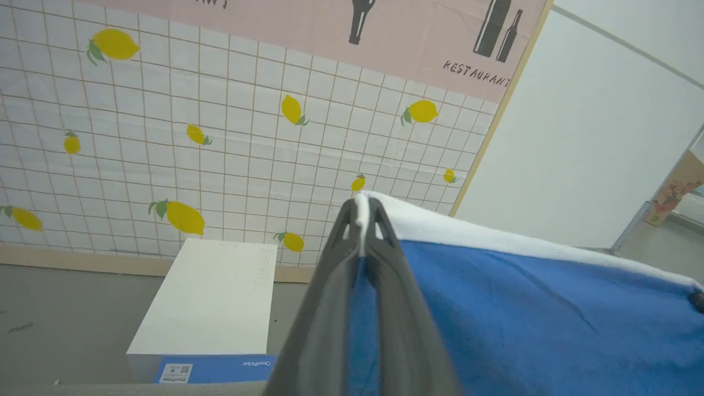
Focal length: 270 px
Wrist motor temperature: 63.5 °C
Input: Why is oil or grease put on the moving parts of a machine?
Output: It reduces friction so the parts move smoothly and wear out more slowly.
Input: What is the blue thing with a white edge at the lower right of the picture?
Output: It is a piece of blue fabric with a white border.
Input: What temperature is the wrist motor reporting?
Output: The wrist motor is reporting 63.5 °C.
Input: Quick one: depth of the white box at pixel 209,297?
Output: 0.524 m
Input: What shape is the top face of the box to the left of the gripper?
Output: Rectangular
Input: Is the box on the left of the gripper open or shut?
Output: Shut
